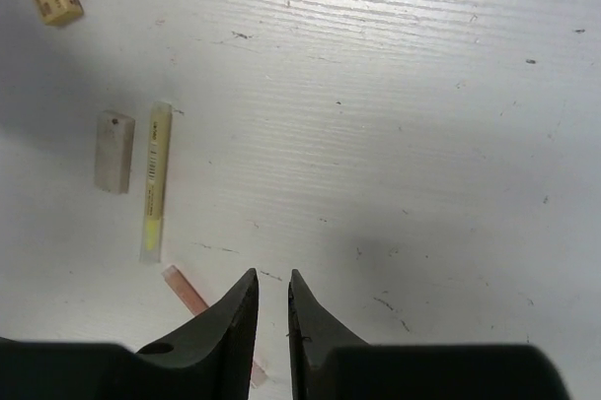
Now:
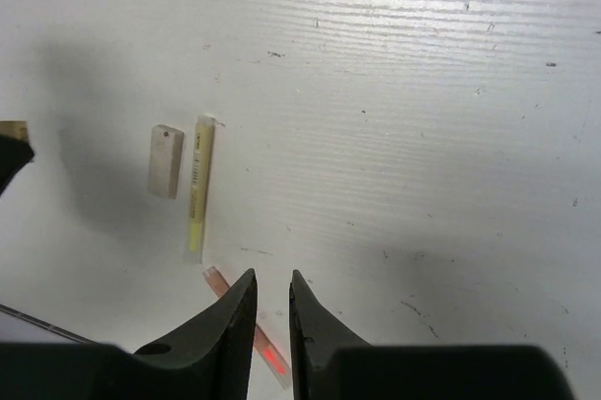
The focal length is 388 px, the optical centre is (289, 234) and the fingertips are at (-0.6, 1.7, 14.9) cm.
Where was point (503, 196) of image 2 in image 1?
[479, 193]
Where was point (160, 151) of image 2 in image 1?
[108, 140]
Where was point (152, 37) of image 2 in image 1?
[94, 7]
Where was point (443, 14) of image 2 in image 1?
[425, 1]
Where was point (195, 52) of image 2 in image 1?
[147, 28]
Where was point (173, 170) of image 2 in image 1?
[124, 162]
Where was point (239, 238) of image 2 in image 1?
[201, 236]
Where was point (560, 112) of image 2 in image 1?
[536, 110]
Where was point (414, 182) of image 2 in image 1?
[390, 178]
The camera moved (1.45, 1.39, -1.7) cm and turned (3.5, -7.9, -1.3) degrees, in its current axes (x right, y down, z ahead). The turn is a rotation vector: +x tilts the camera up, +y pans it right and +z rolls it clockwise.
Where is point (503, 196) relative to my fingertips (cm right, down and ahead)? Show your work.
In image 1: (479, 193)
Lens distortion: small
Corrected for the turn = (479, 193) rotated by (-3.5, 7.9, 1.3) degrees = (550, 220)
Disparity in x = 550 - 503 = 47 px
Pixels from centre = 550 - 289 = 261 px
Depth = (focal length * move right - pixels from centre * move ahead) / disparity = (388 * 1.45 - 261 * (-1.7)) / 47 = (562.6 - (-443.7)) / 47 = 1006.3 / 47 = 21.4 cm
Right of the camera = (x - centre x) * depth / focal length = (503 - 289) * 21.4 / 388 = 11.8 cm
Down from the camera = (y - centre y) * depth / focal length = (196 - 234) * 21.4 / 388 = -2.1 cm
Offset = (right, down, depth) - fingertips = (11.8, -2.1, 21.4) - (-0.6, 1.7, 14.9) = (12.4, -3.8, 6.5) cm
Would the fingertips close on that exact spot? no
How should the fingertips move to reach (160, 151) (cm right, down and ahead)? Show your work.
In image 1: (108, 140)
Lens distortion: small
Corrected for the turn = (108, 140) rotated by (-3.5, 7.9, 1.3) degrees = (173, 166)
Disparity in y = 166 - 151 = 15 px
Pixels from centre = 166 - 234 = -68 px
Depth = (focal length * move down - pixels from centre * move ahead) / disparity = (388 * 1.39 - (-68) * (-1.7)) / 15 = (539.32 - 115.6) / 15 = 423.72 / 15 = 28.2 cm
Right of the camera = (x - centre x) * depth / focal length = (160 - 289) * 28.2 / 388 = -9.4 cm
Down from the camera = (y - centre y) * depth / focal length = (151 - 234) * 28.2 / 388 = -6.0 cm
Offset = (right, down, depth) - fingertips = (-9.4, -6.0, 28.2) - (-0.6, 1.7, 14.9) = (-8.8, -7.7, 13.3) cm
Would the fingertips close on that exact spot? no
